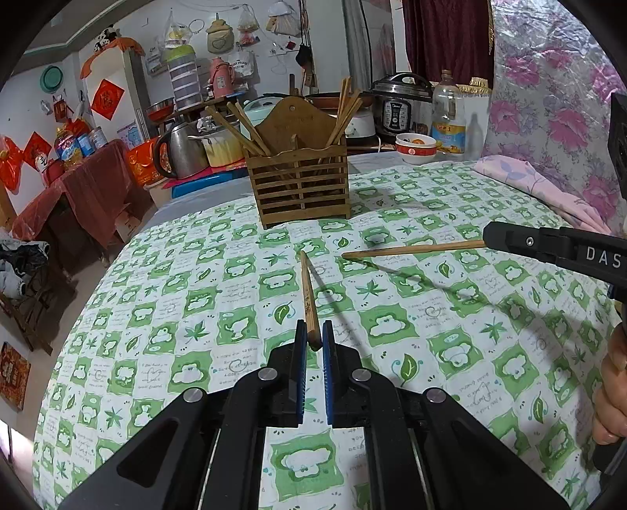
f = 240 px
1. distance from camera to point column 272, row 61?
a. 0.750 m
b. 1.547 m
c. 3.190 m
b
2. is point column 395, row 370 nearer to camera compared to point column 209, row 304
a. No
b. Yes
b
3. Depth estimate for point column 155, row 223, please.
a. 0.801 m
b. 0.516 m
b
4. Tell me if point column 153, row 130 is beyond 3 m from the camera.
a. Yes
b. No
b
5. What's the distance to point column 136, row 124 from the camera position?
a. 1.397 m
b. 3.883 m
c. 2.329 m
a
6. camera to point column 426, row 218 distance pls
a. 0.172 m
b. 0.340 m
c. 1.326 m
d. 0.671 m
b
